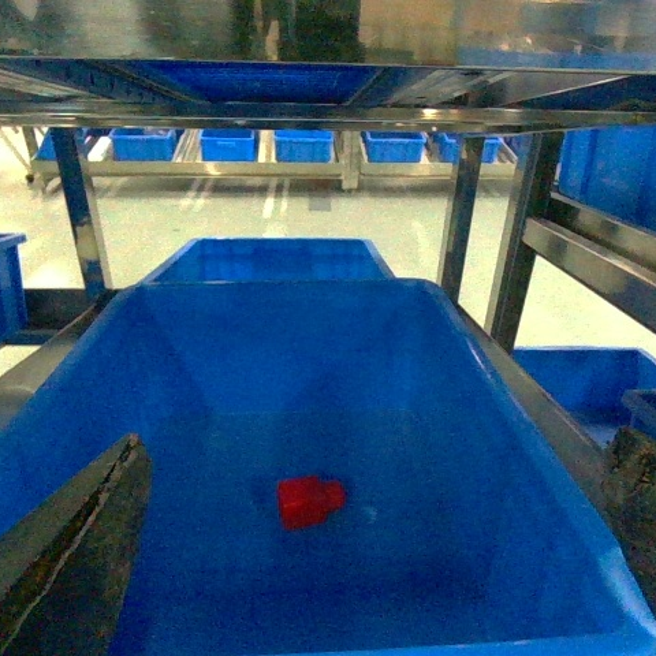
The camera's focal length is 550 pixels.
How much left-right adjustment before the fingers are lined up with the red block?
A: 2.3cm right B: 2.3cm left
B
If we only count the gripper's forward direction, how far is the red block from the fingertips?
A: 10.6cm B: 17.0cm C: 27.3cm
C
